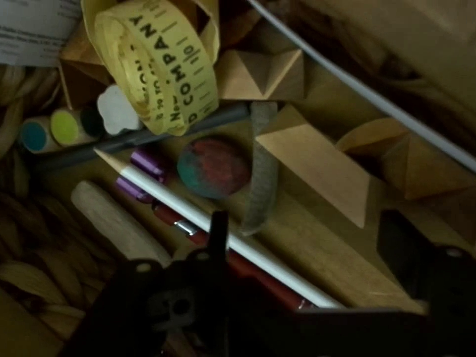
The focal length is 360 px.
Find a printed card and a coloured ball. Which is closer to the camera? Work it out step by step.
Printed card: pixel (19, 35), depth ≈ 14.0 cm
Coloured ball: pixel (213, 167), depth ≈ 17.8 cm
Comparison: 14.0 < 17.8
Closer to the camera: printed card
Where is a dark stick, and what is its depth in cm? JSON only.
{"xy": [227, 115], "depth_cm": 17.4}
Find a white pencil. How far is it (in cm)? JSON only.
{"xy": [287, 270], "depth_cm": 18.9}
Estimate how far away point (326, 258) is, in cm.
19.2
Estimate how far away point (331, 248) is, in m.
0.19
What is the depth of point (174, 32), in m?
0.13
